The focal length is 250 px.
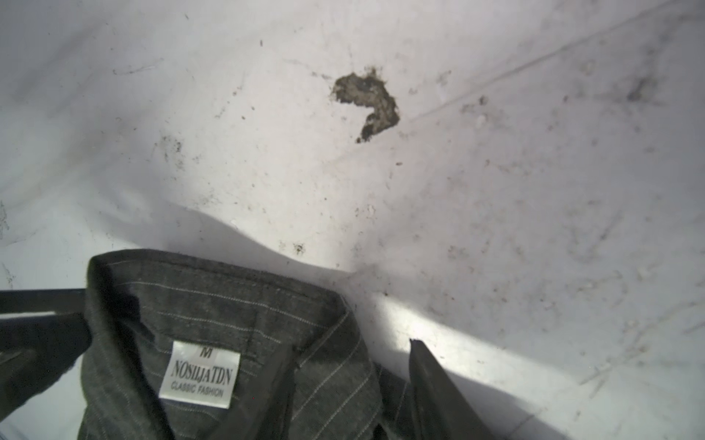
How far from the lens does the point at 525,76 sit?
8.6 centimetres

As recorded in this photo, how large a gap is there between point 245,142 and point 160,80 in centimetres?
6.7

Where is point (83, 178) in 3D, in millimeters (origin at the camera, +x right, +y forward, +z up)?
(-194, 180, 24)

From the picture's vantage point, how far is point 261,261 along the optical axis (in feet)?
0.445

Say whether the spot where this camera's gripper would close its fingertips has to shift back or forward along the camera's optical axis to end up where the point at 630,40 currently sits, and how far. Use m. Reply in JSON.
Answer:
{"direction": "back", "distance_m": 0.018}

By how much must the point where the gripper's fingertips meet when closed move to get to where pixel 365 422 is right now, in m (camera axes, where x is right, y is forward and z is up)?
(0.008, 0.009, -0.032)

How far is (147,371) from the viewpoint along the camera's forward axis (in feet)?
0.393

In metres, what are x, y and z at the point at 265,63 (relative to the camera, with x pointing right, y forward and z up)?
(-0.040, 0.118, 0.067)

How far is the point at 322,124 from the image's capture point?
113mm

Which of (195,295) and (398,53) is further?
(195,295)

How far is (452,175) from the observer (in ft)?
0.322

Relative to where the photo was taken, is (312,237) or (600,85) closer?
(600,85)

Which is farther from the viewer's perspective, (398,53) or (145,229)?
(145,229)

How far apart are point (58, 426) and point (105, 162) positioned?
0.943 feet

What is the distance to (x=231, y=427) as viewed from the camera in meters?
0.059

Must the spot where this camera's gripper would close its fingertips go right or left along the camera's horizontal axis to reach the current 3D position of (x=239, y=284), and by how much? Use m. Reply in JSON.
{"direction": "left", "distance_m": 0.053}

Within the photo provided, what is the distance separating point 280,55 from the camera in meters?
0.115

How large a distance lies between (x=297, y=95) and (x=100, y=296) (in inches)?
5.33

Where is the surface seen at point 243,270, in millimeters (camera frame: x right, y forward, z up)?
(-53, 125, -27)

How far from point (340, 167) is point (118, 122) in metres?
0.155

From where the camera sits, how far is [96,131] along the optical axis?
167mm

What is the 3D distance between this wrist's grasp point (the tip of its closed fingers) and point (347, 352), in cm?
1.4

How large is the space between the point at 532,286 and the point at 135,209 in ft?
0.741

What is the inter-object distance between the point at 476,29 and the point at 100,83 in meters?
0.217

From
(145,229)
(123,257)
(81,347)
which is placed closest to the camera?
(81,347)

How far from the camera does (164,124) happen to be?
0.145 m

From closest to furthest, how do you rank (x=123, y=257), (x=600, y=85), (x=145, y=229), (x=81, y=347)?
(x=600, y=85) → (x=81, y=347) → (x=123, y=257) → (x=145, y=229)
